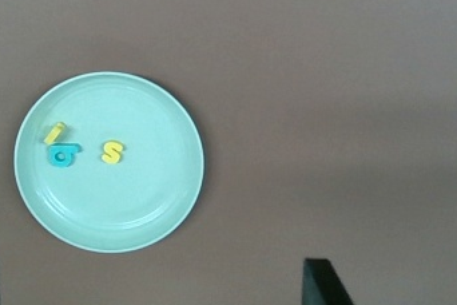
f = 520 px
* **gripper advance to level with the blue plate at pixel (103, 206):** 396 millimeters.
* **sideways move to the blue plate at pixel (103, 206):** 80 millimeters to the left.
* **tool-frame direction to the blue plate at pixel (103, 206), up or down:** Down.
